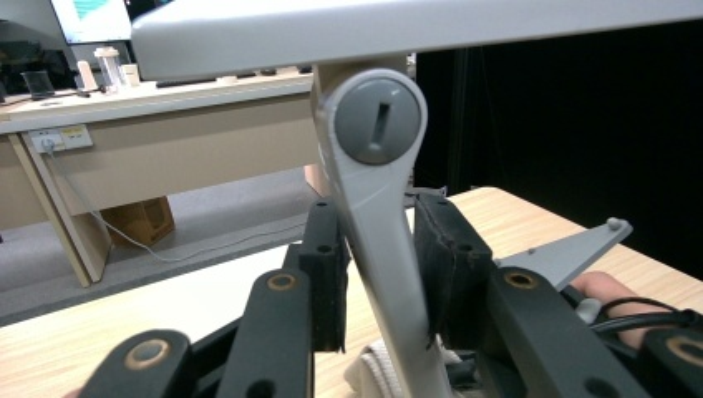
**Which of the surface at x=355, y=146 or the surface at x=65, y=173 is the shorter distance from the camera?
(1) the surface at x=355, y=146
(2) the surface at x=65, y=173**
(1)

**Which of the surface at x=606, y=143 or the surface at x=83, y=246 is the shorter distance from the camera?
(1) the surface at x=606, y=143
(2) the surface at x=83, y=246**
(1)

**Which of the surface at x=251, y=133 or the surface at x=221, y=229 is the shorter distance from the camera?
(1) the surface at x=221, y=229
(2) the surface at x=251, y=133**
(2)

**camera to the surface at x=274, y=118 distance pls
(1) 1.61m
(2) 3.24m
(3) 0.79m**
(1)

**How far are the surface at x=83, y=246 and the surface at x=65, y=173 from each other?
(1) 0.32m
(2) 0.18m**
(1)

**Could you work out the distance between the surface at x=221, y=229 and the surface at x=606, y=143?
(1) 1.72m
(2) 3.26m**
(1)

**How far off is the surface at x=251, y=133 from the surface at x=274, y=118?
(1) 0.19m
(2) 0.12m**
(2)

